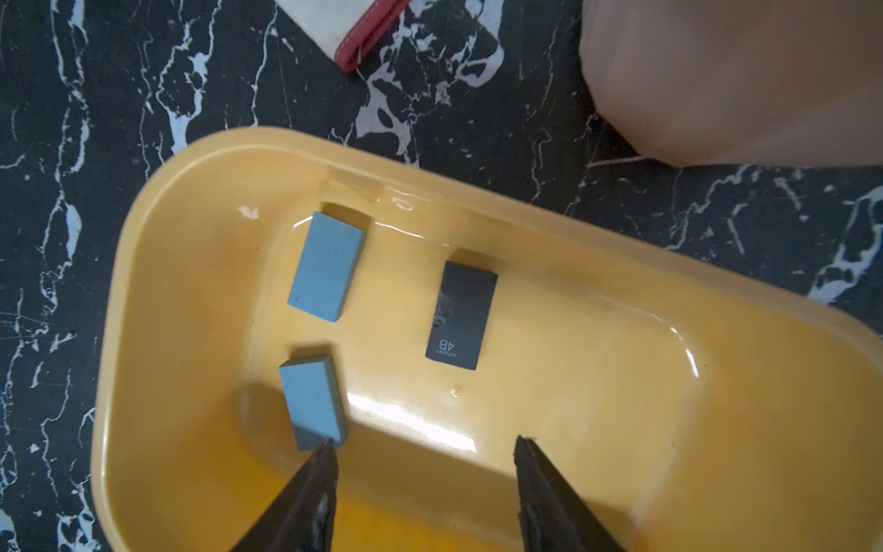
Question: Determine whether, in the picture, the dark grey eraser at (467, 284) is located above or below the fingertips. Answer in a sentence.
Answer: In the picture, the dark grey eraser at (467, 284) is above the fingertips.

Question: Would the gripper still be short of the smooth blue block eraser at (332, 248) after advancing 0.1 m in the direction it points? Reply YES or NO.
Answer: NO

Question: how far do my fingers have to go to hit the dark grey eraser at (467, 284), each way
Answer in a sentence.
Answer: 0.016 m right, 0.023 m up and 0.062 m forward to get there.

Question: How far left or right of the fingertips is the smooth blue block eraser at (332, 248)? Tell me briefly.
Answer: Should be 0.045 m left.

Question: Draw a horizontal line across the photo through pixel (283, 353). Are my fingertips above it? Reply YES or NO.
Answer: NO.

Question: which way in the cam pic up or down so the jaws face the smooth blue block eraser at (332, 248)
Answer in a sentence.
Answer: I'd say up.

